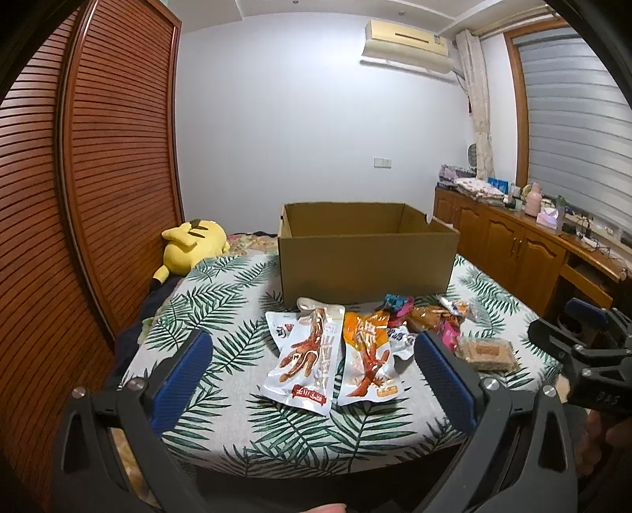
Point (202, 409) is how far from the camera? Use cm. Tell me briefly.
Point (202, 409) lies at roughly 20.9 centimetres from the camera.

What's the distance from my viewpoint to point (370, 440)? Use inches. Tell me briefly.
The camera is separated from point (370, 440) by 7.2 inches.

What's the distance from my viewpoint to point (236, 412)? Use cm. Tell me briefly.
Looking through the camera, point (236, 412) is about 21.2 centimetres away.

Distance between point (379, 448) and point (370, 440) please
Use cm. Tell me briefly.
Point (379, 448) and point (370, 440) sit about 1.2 centimetres from each other.

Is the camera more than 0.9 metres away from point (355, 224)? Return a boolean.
False

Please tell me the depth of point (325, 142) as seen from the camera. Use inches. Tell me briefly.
The distance from the camera to point (325, 142) is 76.3 inches.

